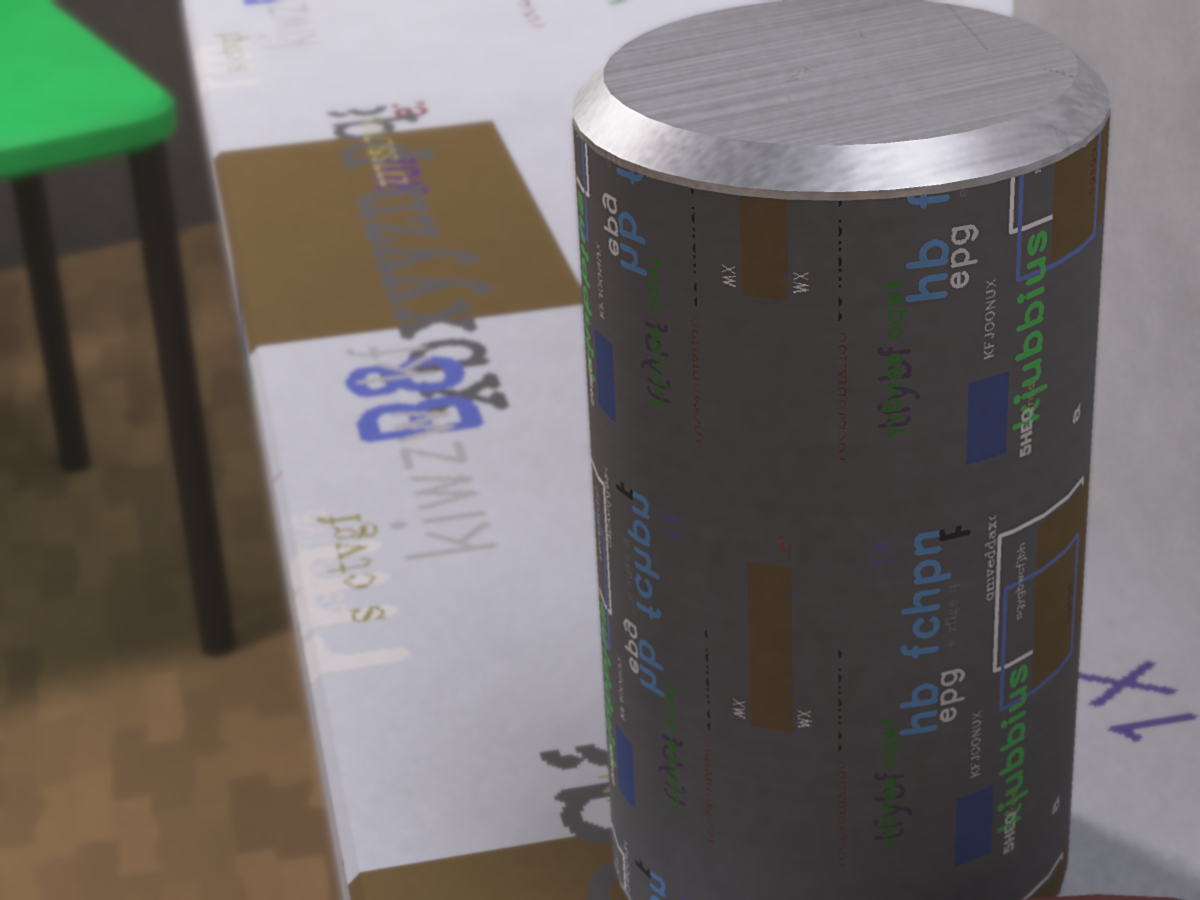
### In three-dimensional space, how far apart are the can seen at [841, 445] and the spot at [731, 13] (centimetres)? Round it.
Approximately 7 centimeters.

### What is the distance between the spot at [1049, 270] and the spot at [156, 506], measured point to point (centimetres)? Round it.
Approximately 187 centimeters.

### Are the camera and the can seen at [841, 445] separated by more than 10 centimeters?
Yes.

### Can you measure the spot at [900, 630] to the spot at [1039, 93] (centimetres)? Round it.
Approximately 7 centimeters.

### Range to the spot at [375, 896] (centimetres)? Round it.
Approximately 34 centimeters.

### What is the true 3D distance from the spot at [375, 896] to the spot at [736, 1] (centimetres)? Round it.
Approximately 45 centimeters.

